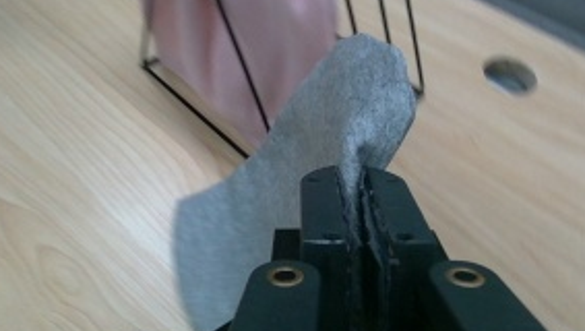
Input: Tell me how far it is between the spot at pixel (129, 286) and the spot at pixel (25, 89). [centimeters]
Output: Roughly 21 centimeters.
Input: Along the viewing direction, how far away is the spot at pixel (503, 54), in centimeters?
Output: It's roughly 42 centimeters from the lens.
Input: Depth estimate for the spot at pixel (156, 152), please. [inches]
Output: 14 inches from the camera.
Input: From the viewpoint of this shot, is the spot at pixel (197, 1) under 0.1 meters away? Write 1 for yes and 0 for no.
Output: 0
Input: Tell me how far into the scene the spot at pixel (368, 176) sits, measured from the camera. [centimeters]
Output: 11 centimeters, roughly.
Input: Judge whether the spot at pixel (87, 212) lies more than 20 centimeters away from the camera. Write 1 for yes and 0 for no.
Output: 1
